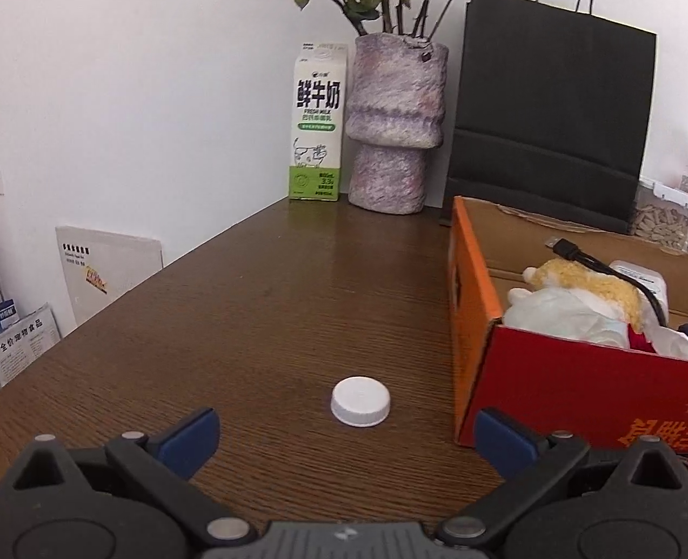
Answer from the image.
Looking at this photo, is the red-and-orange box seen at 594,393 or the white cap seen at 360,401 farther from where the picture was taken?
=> The white cap
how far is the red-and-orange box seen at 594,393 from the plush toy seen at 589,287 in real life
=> About 11.7 cm
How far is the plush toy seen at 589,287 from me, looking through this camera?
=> About 24.0 cm
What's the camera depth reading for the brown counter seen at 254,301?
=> About 29.9 cm
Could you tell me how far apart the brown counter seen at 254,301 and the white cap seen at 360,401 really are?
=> About 13.6 cm
